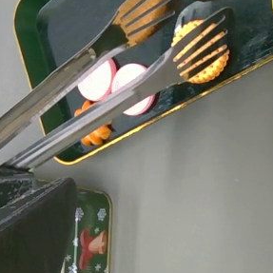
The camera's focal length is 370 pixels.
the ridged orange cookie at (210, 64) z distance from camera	0.259 meters
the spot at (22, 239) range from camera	0.108 meters
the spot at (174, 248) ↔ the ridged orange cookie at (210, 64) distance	0.158 meters
